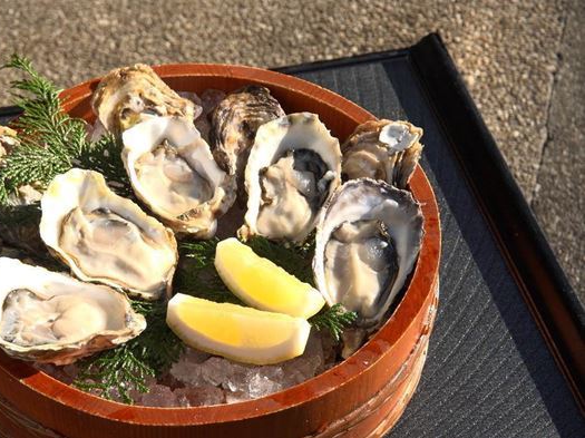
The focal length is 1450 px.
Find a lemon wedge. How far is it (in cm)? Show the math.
Position in the image: (236, 330)
Endpoints: (166, 315), (305, 344)
Apparent size = sqrt((305 - 166)^2 + (344 - 315)^2) = 142 px
Physical size: about 7.3 cm
Depth = focal length * physical size / apparent size = 1450 * 7.3 / 142 = 74.5 cm
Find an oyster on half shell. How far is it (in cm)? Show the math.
Position in the image: (367, 250)
Endpoints: (347, 354), (378, 181)
Apparent size = sqrt((378 - 347)^2 + (354 - 181)^2) = 176 px
Physical size: about 9.7 cm
Depth = focal length * physical size / apparent size = 1450 * 9.7 / 176 = 79.9 cm
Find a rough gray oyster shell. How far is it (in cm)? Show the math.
Position in the image: (382, 152)
Endpoints: (342, 159), (421, 144)
Apparent size = sqrt((421 - 342)^2 + (159 - 144)^2) = 80 px
Physical size: about 4.5 cm
Depth = focal length * physical size / apparent size = 1450 * 4.5 / 80 = 81.6 cm
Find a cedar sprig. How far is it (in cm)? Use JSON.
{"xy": [46, 143], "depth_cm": 84.3}
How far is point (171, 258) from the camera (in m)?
0.778
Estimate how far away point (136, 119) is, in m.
0.853
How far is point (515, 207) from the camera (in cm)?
98.0
